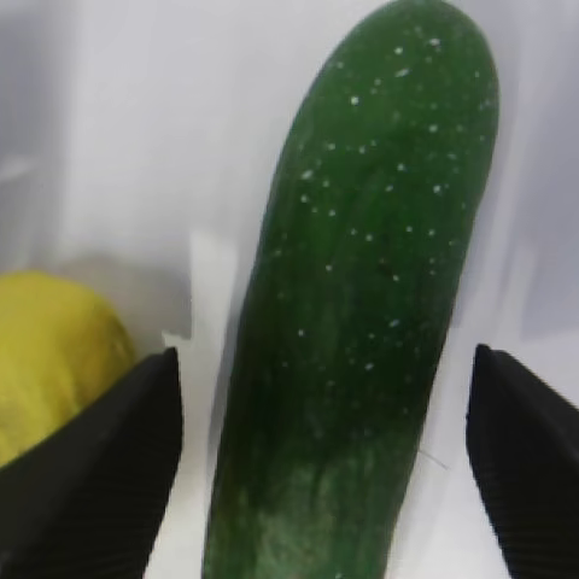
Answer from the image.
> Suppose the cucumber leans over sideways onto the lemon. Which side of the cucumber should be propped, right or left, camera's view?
left
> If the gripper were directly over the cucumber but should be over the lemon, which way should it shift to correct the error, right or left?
left
